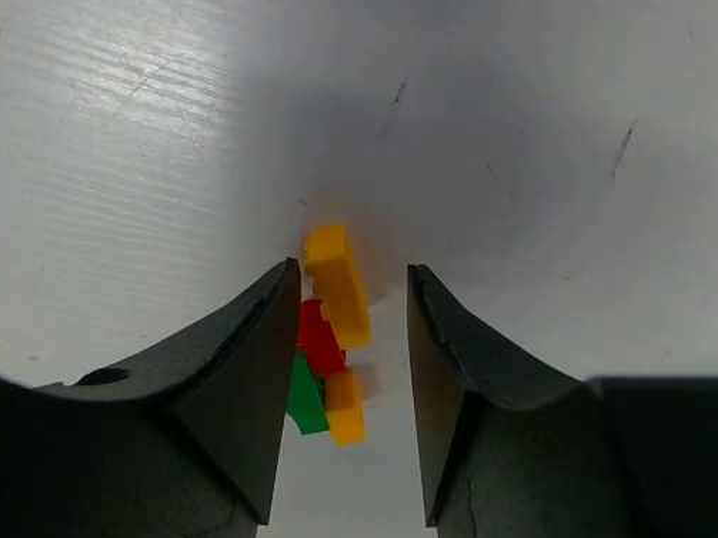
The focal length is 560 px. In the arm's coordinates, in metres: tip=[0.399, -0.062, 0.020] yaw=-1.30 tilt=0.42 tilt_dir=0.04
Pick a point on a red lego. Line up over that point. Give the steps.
Red lego: at (316, 338)
Spot straight below the gripper: (351, 272)
Gap right in the picture ≈ -0.011 m
Gap up in the picture ≈ -0.022 m
Picture right, in the arm's axes = (cos(yaw), sin(yaw)) = (cos(-1.30), sin(-1.30)) = (0.267, -0.964)
Picture up, in the arm's axes = (-sin(yaw), cos(yaw)) = (0.964, 0.267)
Move = gap right × picture right + gap up × picture up = -0.011 × (0.267, -0.964) + (-0.022) × (0.964, 0.267) = (-0.024, 0.005) m
New position = tip + move = (0.399, -0.062) + (-0.024, 0.005) = (0.375, -0.057) m
Distance to move = √((-0.024)² + 0.005²) = 0.025 m
Lined up before the move (within 0.02 m)? 0.025 ≥ 0.02, so no
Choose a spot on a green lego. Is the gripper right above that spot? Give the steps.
Green lego: at (307, 391)
Spot straight below the gripper: (351, 272)
Gap right in the picture ≈ -0.015 m
Gap up in the picture ≈ -0.042 m
Picture right, in the arm's axes = (cos(yaw), sin(yaw)) = (cos(-1.30), sin(-1.30)) = (0.267, -0.964)
Picture up, in the arm's axes = (-sin(yaw), cos(yaw)) = (0.964, 0.267)
Move = gap right × picture right + gap up × picture up = -0.015 × (0.267, -0.964) + (-0.042) × (0.964, 0.267) = (-0.044, 0.003) m
New position = tip + move = (0.399, -0.062) + (-0.044, 0.003) = (0.355, -0.059) m
Distance to move = √((-0.044)² + 0.003²) = 0.044 m
Lined up (within 0.02 m)? 0.044 ≥ 0.02, so no
